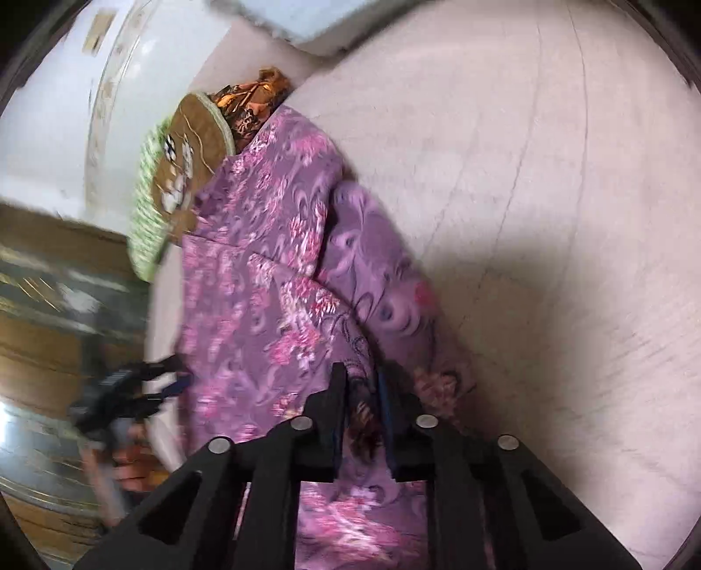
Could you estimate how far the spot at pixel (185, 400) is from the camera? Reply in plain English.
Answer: About 12.1 inches.
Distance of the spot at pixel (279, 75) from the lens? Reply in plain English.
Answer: Somewhere near 13.5 inches.
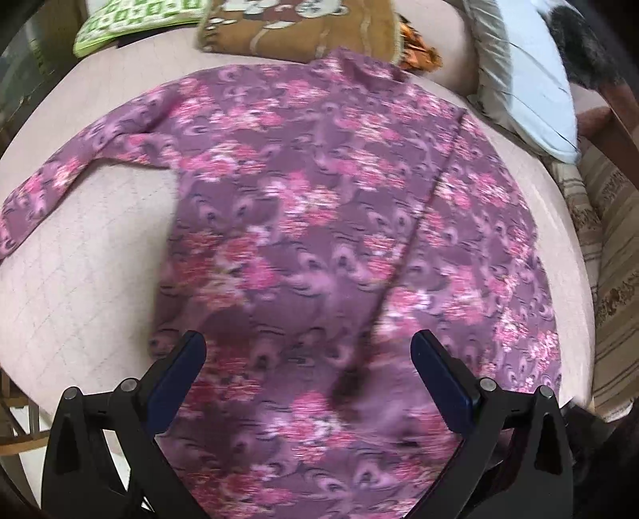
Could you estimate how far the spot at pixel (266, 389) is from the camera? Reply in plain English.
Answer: About 5.4 inches.
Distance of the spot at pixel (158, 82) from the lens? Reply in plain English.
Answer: Somewhere near 9.4 inches.
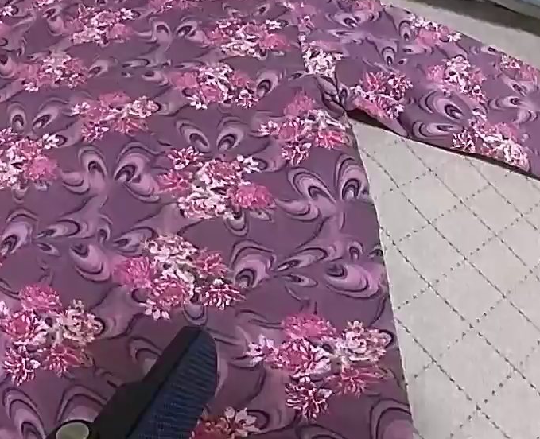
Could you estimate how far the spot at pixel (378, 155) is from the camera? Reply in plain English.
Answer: About 13.1 inches.
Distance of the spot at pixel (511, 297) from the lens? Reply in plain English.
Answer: Somewhere near 10.3 inches.
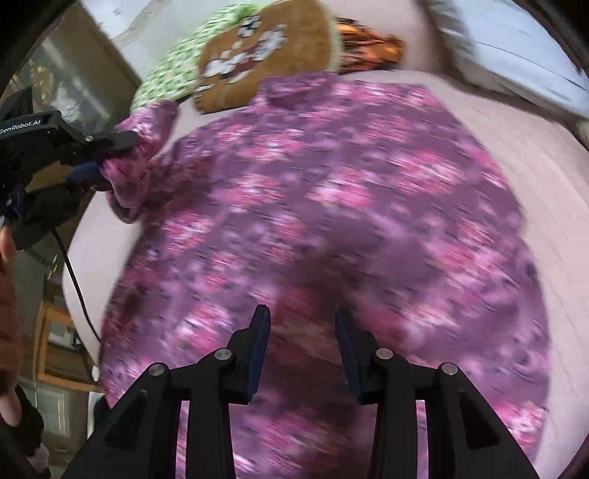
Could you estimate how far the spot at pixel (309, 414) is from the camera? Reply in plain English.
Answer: About 4.7 inches.
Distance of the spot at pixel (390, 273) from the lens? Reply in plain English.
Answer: Somewhere near 5.8 inches.
